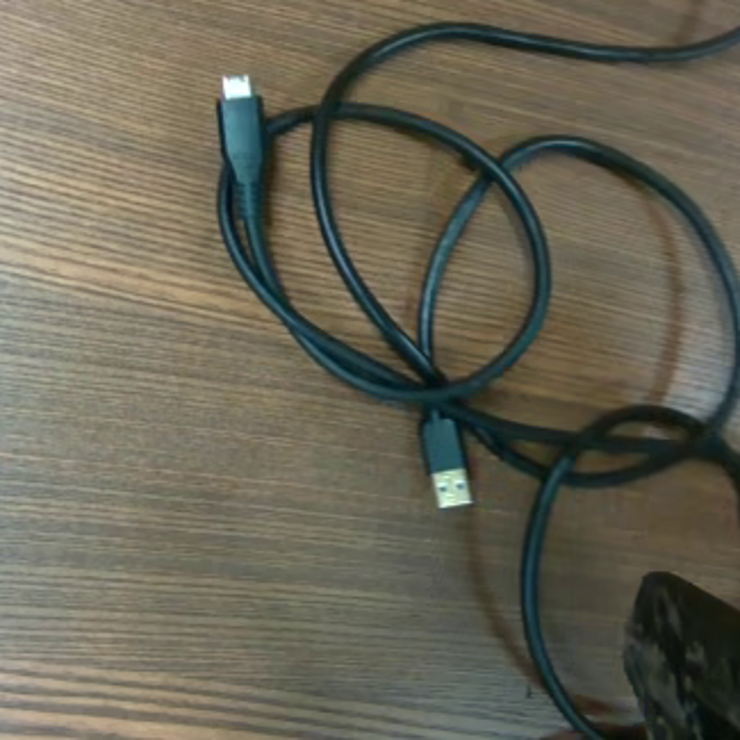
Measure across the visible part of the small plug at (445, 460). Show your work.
True span ≈ 3.3 cm
Edge pixels: (436, 414), (455, 505)
Apparent span = √((455 − 436)² + (505 − 414)²) = 93 px
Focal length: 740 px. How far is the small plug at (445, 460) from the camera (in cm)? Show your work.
Depth = focal length × true span ÷ apparent span = 740 × 3.3 ÷ 93 = 26.3 cm
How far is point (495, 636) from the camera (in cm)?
27.1
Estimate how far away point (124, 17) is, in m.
0.25
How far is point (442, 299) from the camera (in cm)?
27.0
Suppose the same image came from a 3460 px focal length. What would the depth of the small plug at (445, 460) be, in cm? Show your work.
Depth = focal length × true span ÷ apparent span = 3460 × 3.3 ÷ 93 = 122.8 cm
